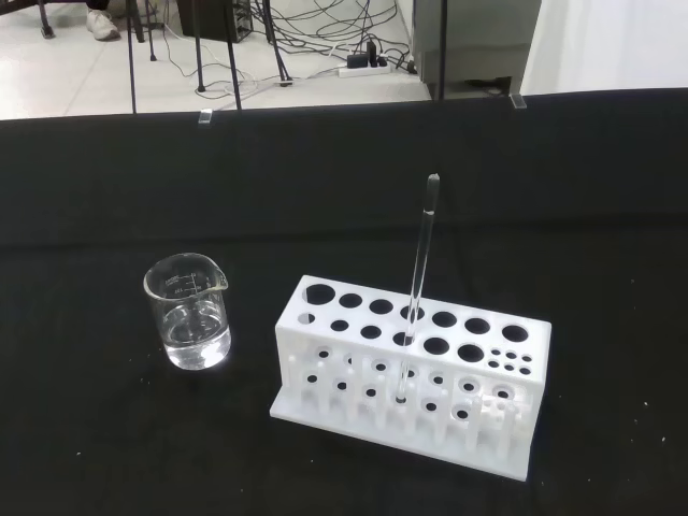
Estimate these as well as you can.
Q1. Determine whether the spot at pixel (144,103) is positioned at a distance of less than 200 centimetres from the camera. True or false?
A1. False.

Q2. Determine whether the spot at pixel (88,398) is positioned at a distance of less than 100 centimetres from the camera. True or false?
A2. True.

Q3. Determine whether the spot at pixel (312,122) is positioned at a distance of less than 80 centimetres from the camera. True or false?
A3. False.

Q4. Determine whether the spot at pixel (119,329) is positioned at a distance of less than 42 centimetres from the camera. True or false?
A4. False.

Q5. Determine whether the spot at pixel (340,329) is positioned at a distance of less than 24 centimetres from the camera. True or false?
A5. False.

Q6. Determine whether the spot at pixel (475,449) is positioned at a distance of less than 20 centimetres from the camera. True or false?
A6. False.

